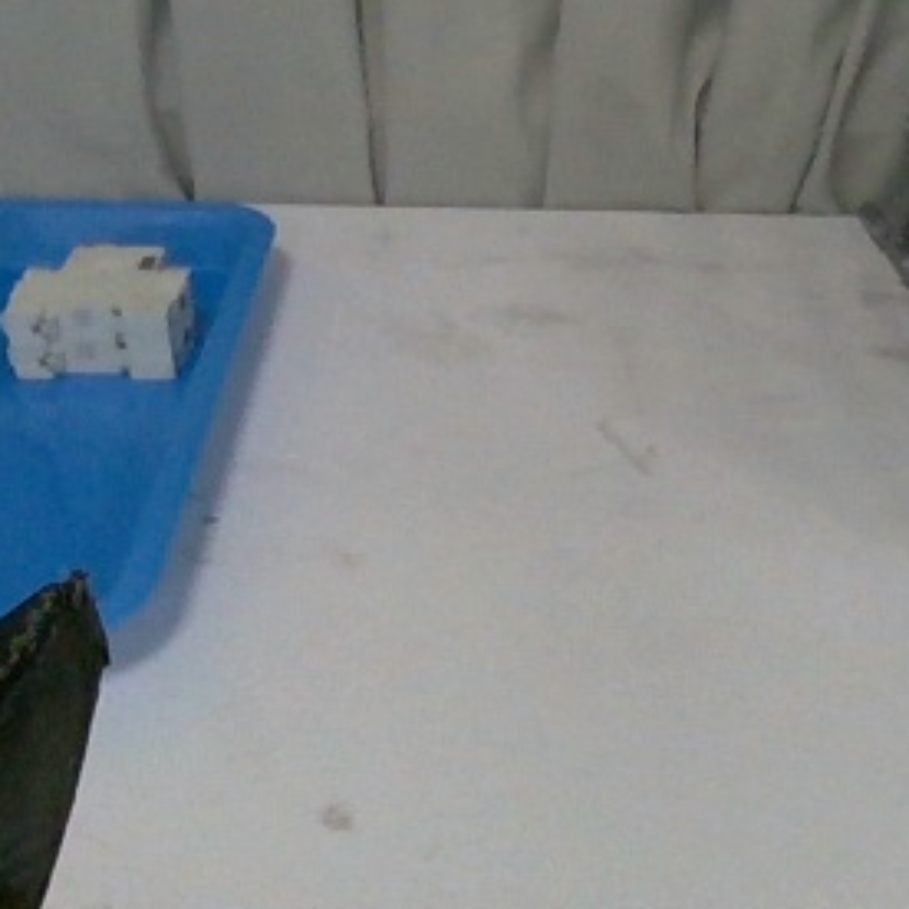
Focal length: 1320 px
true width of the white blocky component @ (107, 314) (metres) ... 0.082
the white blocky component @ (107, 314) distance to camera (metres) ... 0.582
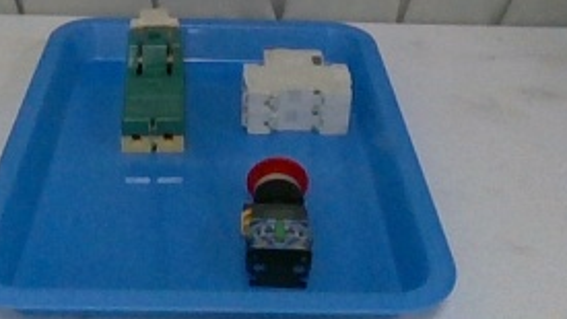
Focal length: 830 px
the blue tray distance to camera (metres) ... 0.502
